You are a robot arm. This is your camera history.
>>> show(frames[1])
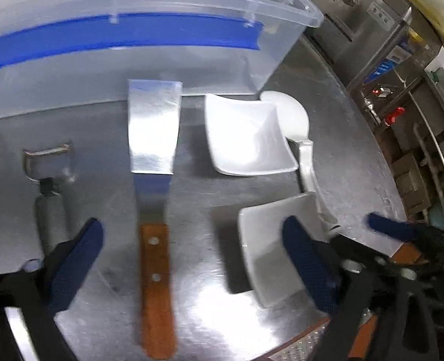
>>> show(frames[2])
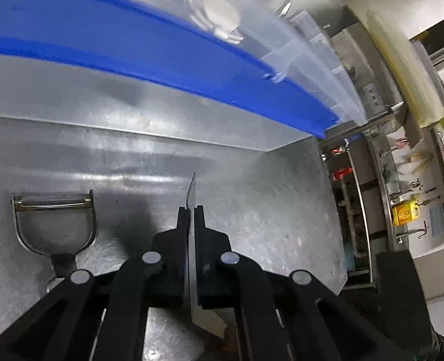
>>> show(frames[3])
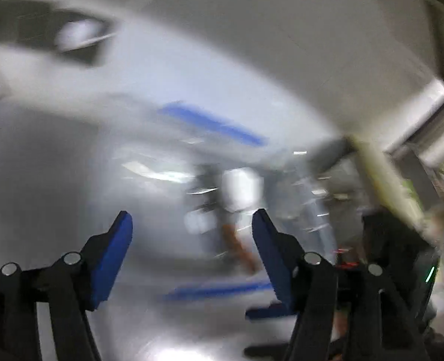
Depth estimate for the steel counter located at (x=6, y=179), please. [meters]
0.228
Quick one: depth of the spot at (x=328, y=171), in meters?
0.697
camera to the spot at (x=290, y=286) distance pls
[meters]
0.074
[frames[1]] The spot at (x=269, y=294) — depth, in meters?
0.171
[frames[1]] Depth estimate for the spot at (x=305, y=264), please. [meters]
0.091
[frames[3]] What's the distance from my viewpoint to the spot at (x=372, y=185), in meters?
0.568
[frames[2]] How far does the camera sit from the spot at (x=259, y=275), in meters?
0.076
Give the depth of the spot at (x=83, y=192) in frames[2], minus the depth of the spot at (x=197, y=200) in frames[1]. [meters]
-0.077
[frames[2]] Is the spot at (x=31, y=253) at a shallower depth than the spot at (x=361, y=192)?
yes
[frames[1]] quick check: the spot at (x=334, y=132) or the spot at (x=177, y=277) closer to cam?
spot at (x=177, y=277)
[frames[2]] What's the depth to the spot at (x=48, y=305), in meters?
0.050
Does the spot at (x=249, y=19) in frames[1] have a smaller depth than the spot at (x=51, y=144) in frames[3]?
yes
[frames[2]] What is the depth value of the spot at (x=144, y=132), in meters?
0.210
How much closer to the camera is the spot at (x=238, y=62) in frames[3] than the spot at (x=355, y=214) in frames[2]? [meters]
1.700
